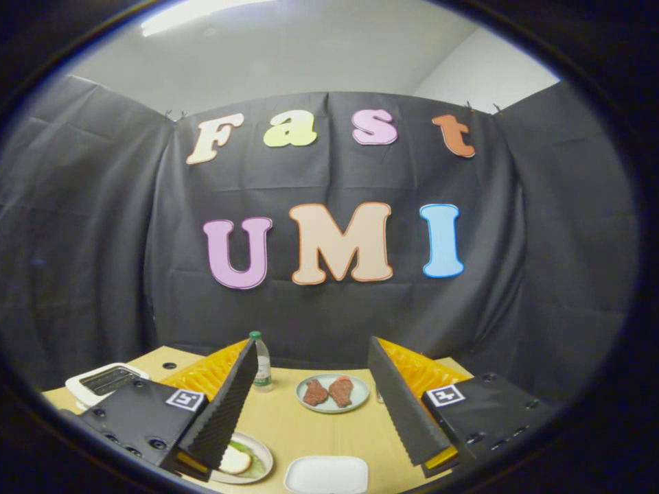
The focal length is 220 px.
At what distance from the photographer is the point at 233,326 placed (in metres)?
0.780

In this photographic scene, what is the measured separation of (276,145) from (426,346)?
42.83 inches

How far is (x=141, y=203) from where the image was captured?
74.3 centimetres

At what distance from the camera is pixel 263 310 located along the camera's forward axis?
0.781 m

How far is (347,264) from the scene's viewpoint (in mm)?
777

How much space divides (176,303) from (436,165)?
1273mm

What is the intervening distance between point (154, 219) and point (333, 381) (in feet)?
3.425

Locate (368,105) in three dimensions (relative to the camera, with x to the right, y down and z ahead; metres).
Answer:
(0.181, -0.716, 0.791)

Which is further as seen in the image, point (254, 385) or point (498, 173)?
point (498, 173)

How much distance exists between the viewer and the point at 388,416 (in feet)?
1.284

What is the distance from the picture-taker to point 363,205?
0.780 metres

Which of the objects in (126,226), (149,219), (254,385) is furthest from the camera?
(149,219)

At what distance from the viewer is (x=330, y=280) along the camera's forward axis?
77.7 cm

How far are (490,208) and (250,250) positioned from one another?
0.969 metres

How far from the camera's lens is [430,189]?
0.765 m

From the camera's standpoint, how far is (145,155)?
0.735 meters

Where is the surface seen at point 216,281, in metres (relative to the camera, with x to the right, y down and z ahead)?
(-0.440, 0.153, 0.790)

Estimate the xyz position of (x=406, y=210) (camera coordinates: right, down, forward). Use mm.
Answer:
(280, -151, 773)

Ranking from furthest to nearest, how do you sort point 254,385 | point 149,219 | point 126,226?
1. point 149,219
2. point 126,226
3. point 254,385

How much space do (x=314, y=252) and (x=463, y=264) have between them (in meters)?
0.567

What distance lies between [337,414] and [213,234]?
82.1 cm

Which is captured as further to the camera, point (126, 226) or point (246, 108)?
point (246, 108)

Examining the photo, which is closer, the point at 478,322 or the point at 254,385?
the point at 254,385
